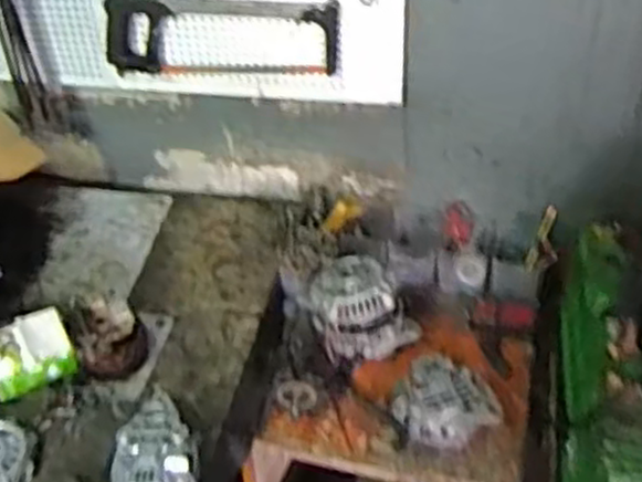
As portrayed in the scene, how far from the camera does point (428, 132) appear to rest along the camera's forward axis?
1418 mm

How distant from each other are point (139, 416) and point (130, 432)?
34 mm

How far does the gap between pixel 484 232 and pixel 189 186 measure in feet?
1.896

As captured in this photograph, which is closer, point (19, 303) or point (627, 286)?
point (627, 286)

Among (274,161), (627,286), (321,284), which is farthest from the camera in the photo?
(274,161)

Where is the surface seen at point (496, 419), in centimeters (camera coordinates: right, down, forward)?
(25.4, 25.7, 125.5)

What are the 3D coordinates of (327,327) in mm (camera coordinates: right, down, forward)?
(10, 140, 1388)

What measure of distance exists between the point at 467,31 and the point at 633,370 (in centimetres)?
55.3

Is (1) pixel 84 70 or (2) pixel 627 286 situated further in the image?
(1) pixel 84 70

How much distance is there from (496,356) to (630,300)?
25.8 cm

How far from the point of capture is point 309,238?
1486 mm

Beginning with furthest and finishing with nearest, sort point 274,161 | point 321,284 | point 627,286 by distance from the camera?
point 274,161 → point 321,284 → point 627,286

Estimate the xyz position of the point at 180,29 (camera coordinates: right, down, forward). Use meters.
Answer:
(-0.230, -0.346, 1.334)

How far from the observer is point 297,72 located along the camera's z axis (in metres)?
1.370

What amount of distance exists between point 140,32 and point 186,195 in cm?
39.5

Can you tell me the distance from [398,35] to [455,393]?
553mm

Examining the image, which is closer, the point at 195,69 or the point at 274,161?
the point at 195,69

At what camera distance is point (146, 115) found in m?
1.551

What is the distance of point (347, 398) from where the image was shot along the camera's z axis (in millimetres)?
1356

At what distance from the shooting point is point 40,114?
4.937ft

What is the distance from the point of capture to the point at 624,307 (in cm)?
124.1

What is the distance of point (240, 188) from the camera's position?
1.644 m

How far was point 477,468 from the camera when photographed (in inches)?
50.11
